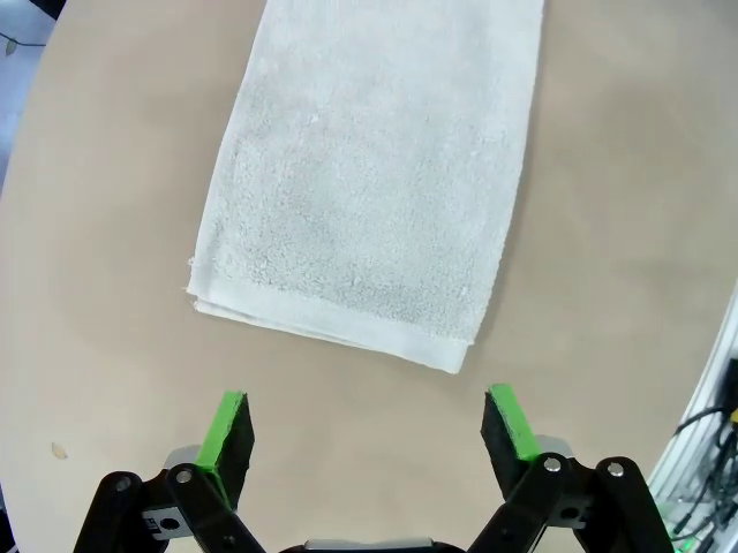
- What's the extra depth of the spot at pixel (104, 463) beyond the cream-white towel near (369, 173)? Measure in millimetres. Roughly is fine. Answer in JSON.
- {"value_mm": 38}
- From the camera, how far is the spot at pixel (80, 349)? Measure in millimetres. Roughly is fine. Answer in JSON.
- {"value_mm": 265}
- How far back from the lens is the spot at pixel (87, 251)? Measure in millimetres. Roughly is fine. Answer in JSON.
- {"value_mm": 253}
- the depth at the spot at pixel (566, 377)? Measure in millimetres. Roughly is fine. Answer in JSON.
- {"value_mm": 263}
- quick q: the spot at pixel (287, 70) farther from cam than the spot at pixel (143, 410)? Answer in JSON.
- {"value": false}
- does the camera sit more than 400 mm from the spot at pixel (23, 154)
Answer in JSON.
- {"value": false}
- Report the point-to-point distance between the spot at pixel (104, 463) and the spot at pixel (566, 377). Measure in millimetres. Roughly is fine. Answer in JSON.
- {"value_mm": 372}
